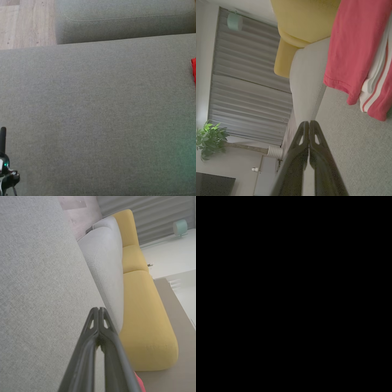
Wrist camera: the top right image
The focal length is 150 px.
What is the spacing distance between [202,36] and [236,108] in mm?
1752

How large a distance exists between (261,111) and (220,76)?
128.0cm

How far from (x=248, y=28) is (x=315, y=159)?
3983 mm

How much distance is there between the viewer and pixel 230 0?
96.57 inches

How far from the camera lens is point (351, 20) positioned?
211mm

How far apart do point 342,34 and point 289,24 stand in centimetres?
87.5

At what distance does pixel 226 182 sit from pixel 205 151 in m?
0.952

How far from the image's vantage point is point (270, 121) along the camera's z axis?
4.211 m

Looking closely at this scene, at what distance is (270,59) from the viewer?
12.390 feet

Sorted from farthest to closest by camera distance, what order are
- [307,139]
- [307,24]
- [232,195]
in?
[232,195]
[307,24]
[307,139]

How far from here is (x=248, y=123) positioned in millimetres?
4208

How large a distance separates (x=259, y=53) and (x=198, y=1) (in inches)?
56.84

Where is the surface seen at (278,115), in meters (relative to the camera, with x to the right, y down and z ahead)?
(-0.426, 0.492, 4.168)

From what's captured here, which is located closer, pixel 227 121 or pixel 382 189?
pixel 382 189

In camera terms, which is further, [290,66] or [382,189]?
[290,66]

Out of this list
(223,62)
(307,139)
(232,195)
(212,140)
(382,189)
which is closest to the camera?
(307,139)

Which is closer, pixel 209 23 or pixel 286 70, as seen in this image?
pixel 286 70

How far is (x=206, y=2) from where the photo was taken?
3.300 m

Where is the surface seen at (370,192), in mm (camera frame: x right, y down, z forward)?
(90, 112, 158)

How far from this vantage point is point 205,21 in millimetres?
3387

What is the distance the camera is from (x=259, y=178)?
2.607 metres

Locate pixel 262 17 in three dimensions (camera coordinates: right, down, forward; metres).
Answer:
(-0.583, -1.522, 3.042)

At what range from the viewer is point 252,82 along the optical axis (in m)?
3.907
